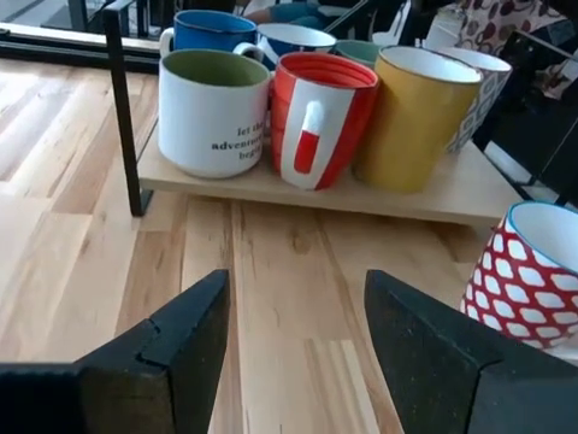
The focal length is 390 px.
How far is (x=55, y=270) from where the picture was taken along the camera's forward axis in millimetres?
302

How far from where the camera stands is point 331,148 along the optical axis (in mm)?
332

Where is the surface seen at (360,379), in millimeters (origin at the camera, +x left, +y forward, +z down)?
(-51, 280, 116)

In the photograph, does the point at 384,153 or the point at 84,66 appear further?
the point at 84,66

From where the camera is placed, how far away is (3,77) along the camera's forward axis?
547 millimetres

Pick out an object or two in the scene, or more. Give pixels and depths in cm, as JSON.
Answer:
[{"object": "red striped mug", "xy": [319, 118], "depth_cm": 29.9}, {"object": "red-and-white patterned mug", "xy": [554, 283], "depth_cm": 25.6}, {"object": "wooden riser", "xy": [446, 193], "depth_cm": 41.7}]

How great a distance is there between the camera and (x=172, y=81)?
1.012ft

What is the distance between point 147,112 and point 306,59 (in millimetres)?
282

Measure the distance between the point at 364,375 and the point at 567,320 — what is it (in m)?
0.139

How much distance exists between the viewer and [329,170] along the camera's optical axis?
0.356 metres

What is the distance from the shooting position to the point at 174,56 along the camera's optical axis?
1.132 feet

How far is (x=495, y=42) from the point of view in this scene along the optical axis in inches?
105.44

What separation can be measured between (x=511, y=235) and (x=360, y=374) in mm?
142

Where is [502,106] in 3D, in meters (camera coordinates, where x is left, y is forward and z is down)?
(-0.434, 0.817, -0.225)

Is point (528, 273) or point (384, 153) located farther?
point (384, 153)

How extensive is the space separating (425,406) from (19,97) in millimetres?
620

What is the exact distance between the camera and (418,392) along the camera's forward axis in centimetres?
7.9

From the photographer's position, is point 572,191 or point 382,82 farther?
point 572,191
